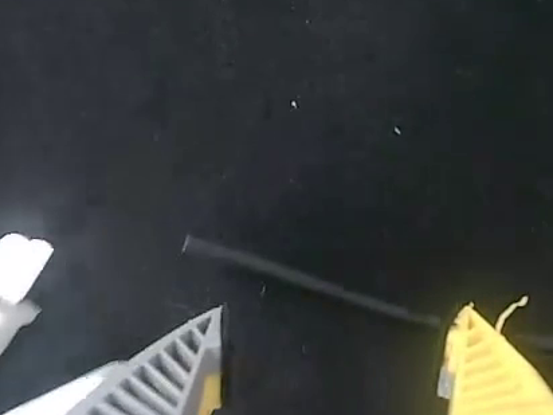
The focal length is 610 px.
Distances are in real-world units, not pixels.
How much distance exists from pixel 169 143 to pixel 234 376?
0.06 m

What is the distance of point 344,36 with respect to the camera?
16.9cm

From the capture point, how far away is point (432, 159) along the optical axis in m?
0.17

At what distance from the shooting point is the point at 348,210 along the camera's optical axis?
0.16 metres

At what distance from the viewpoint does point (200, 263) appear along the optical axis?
0.16 meters

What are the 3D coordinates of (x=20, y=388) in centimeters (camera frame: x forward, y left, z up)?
(15.7, 6.6, -4.7)

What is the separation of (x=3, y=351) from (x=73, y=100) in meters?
0.07

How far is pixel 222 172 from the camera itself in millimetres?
164

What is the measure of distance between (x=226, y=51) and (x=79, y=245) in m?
0.07

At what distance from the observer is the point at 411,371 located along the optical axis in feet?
0.52

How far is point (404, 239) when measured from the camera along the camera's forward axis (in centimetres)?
16.3

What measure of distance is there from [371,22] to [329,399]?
0.10m

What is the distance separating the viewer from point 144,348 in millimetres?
159

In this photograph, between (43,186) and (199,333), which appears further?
(43,186)

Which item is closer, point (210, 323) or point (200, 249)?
point (210, 323)

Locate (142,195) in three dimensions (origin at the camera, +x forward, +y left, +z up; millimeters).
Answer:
(164, 36, 3)
